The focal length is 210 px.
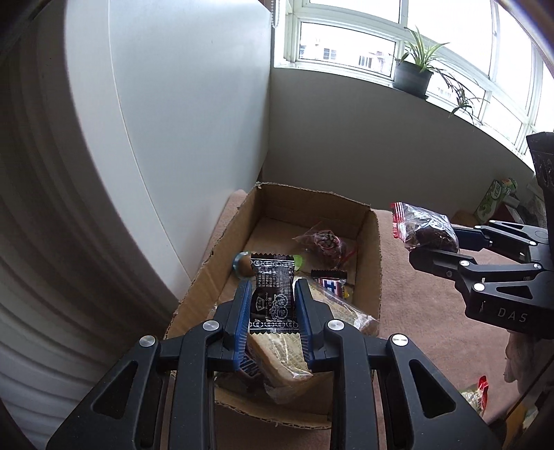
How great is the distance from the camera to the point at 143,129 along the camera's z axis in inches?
4.96

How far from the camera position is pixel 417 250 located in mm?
126

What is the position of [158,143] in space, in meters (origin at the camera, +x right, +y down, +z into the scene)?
(-0.096, -0.072, 0.150)

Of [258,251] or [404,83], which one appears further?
[404,83]

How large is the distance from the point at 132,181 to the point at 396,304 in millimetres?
308

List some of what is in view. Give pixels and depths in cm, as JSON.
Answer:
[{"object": "black wrapper", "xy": [272, 297], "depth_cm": 11.6}, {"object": "cardboard box", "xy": [375, 262], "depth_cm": 21.1}]

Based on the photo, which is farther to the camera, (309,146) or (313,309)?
(309,146)

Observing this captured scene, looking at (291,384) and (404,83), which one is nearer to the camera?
(291,384)

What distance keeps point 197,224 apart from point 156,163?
118 mm

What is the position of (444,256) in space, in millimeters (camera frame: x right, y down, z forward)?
(116, 18, 108)

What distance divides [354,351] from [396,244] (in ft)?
0.95

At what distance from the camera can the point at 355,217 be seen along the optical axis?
278 millimetres

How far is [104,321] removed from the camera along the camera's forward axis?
21.6cm

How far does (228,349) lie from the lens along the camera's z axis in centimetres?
6.9

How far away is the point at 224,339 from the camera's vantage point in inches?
2.80

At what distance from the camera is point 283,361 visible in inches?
5.00

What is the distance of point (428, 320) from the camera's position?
209 millimetres

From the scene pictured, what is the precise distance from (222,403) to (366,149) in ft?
2.63
